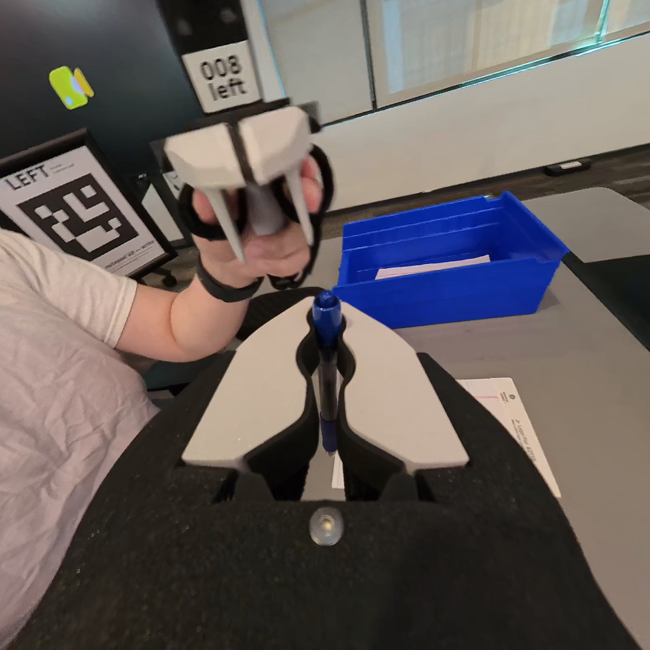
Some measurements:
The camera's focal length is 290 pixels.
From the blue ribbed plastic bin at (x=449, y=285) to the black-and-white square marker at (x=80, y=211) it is 78 centimeters.
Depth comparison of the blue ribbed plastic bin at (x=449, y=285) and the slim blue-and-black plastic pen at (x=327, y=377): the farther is the blue ribbed plastic bin.
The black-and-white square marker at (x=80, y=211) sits 64 centimeters from the camera.
